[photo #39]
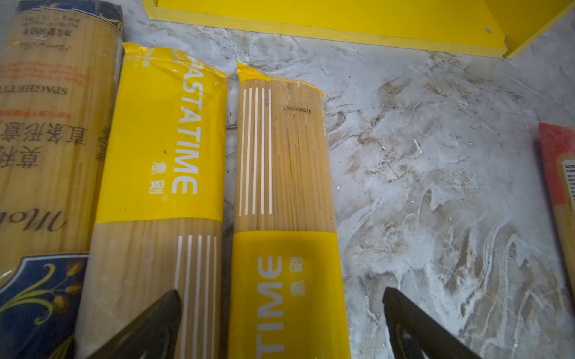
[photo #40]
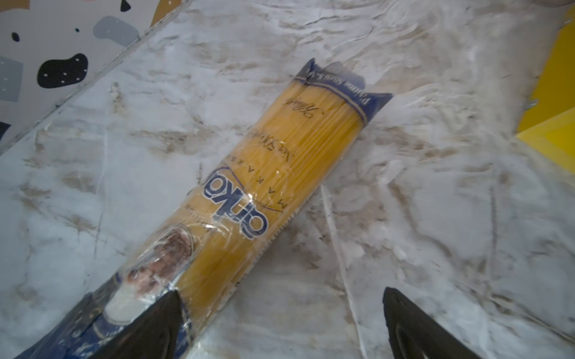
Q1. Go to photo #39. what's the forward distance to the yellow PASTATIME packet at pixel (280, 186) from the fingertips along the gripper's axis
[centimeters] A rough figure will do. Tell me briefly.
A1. 7 centimetres more.

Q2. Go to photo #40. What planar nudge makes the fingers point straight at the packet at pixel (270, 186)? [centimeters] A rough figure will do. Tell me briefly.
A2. Translate 1 centimetre left and 3 centimetres up.

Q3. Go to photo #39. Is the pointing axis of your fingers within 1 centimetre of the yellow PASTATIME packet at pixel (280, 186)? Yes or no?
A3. No.

